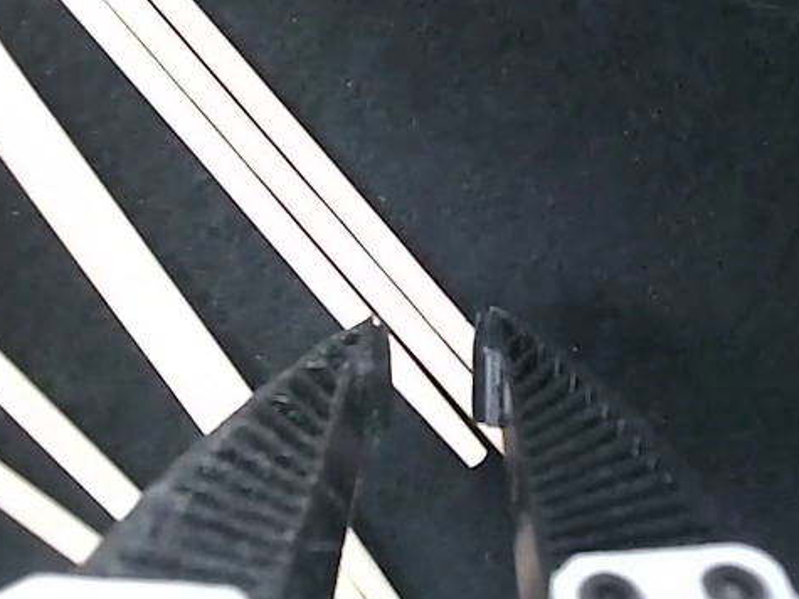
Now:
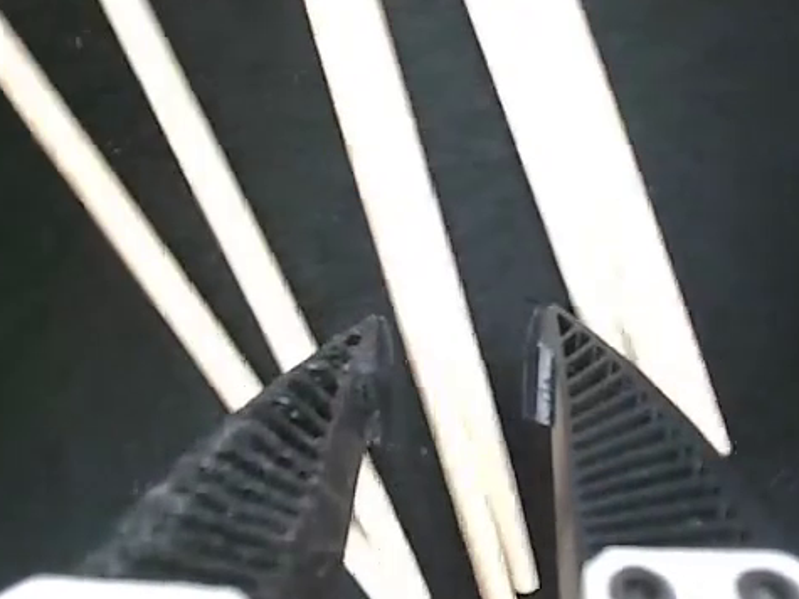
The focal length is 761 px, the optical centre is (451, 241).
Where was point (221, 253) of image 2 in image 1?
out of view
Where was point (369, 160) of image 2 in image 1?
[104, 266]
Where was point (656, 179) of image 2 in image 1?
[382, 186]
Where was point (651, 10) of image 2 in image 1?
[314, 39]
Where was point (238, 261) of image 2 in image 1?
[16, 402]
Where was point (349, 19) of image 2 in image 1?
[39, 148]
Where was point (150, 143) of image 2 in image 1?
out of view
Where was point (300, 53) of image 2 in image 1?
[6, 193]
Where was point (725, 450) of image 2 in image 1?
hidden
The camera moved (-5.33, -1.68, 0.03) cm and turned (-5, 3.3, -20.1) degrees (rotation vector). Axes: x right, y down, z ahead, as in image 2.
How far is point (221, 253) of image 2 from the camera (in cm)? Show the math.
In image 1: out of view, so can't triangulate
Estimated depth ~ 13.7 cm
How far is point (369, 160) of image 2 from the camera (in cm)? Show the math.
In image 1: (104, 266)
Lens distortion: small
With the camera's turn undone = (104, 266) rotated by (5, -3.3, 20.1) degrees = (72, 68)
Disparity in x = 72 - 369 = -297 px
Pixels from centre = 72 - 451 = -379 px
Depth = (focal length * move right - pixels from centre * move ahead) / disparity = (761 * (-5.33) - (-379) * 0.03) / (-297) = (-4056.13 - (-11.37)) / (-297) = -4044.76 / (-297) = 13.6 cm
